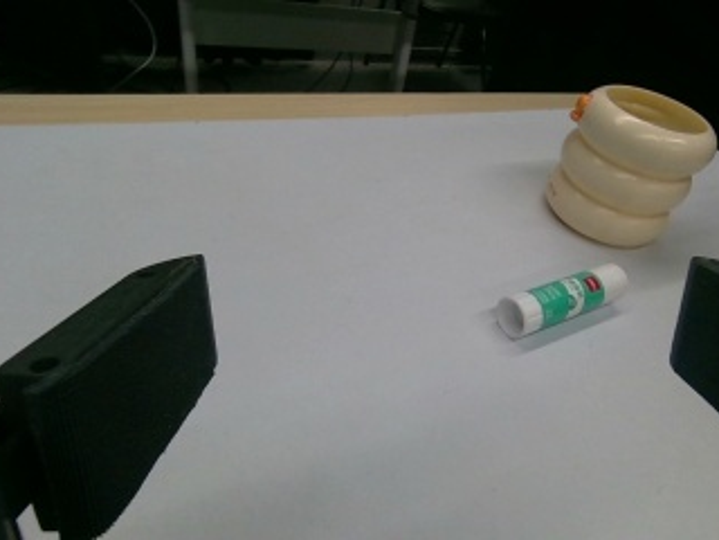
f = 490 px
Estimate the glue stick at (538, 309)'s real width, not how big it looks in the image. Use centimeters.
2.4cm
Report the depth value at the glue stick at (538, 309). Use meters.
0.287m
